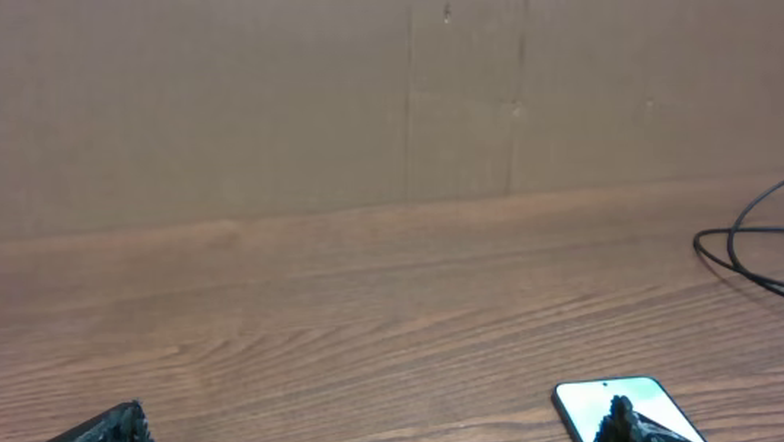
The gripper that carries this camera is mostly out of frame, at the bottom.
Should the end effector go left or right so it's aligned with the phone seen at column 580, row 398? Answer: Looks like right.
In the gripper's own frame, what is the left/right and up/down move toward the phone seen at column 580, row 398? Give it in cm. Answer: Shift 13.4 cm right and 14.9 cm down.
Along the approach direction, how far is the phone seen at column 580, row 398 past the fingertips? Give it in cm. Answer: The phone seen at column 580, row 398: 17.5 cm.
